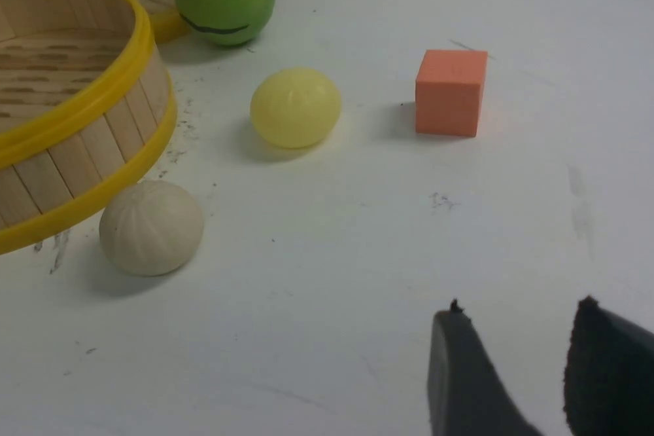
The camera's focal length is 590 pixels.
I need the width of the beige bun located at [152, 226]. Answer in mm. 53
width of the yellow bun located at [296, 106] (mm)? 55
